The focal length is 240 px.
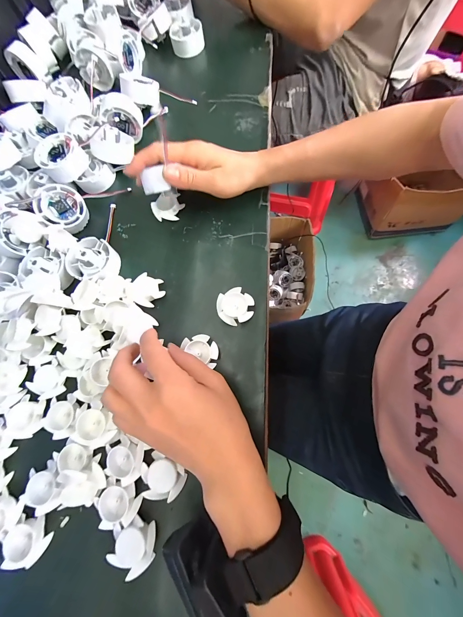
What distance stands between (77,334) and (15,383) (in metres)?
0.08

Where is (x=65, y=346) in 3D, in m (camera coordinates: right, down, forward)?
(-0.180, 0.041, 0.258)

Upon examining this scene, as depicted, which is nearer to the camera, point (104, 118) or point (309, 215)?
point (104, 118)

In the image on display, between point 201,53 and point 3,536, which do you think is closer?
point 3,536

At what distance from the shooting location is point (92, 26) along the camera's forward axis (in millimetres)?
377

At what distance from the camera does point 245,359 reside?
254 millimetres

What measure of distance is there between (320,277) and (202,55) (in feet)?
2.73

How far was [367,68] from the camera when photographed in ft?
1.81

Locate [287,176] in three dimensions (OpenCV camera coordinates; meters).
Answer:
(0.068, -0.161, 0.290)

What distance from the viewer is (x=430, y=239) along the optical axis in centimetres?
105.0

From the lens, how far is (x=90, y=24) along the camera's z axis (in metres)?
0.38

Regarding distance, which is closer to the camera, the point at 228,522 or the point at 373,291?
the point at 228,522

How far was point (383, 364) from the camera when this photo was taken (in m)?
0.29

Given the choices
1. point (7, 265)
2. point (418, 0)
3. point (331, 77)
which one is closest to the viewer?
point (7, 265)

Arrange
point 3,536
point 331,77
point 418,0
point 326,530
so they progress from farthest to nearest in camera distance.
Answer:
1. point 326,530
2. point 331,77
3. point 418,0
4. point 3,536

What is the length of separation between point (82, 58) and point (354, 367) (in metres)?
0.64

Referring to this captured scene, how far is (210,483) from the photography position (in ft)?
0.56

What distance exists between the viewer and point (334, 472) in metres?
0.38

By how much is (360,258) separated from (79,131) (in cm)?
108.0

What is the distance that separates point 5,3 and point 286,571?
0.77m

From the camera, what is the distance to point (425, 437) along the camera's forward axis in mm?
208

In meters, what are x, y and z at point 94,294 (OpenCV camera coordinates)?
(-0.152, -0.016, 0.264)

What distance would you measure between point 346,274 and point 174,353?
3.344ft
